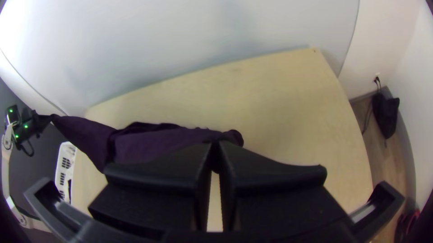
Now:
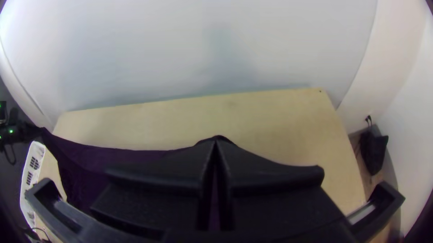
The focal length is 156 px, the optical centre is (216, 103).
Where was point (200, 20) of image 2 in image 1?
[199, 5]
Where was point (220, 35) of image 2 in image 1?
[218, 15]
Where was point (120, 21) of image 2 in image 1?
[132, 19]
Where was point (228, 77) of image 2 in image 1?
[232, 48]
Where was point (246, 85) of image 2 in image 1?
[248, 53]
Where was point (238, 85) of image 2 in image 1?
[242, 54]
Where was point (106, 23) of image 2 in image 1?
[120, 22]
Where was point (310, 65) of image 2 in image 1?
[304, 29]
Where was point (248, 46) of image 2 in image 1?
[243, 20]
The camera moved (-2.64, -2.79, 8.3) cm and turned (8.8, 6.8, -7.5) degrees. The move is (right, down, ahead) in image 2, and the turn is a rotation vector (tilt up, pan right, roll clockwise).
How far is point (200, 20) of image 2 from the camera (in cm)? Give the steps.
Same point in image 1: (199, 5)
Lens distortion: too large to triangulate
Depth ~ 33.8 cm
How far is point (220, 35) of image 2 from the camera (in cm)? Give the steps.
Same point in image 1: (218, 15)
Lens distortion: too large to triangulate
Depth ~ 37.3 cm
